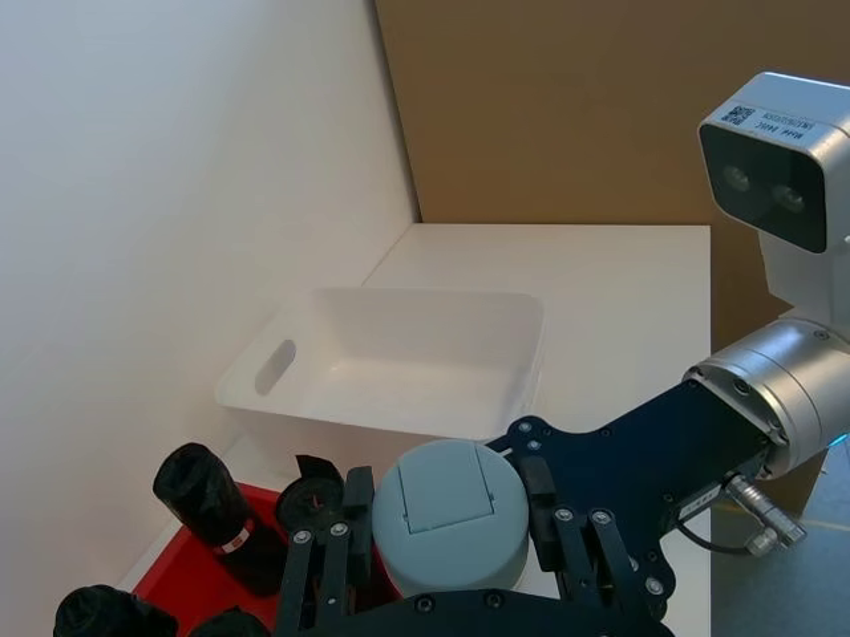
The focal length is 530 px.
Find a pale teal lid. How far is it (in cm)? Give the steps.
Pixel: (446, 510)
Edge pixels: (373, 522), (526, 510)
Span in the image = √((526 - 373)² + (522 - 510)²) = 153 px
Actual span ≈ 4.9 cm
Depth = focal length · actual span / span in the image = 530 · 4.9 / 153 = 17.0 cm
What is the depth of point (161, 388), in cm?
51.6
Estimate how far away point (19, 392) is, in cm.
39.9
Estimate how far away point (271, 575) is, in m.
0.430
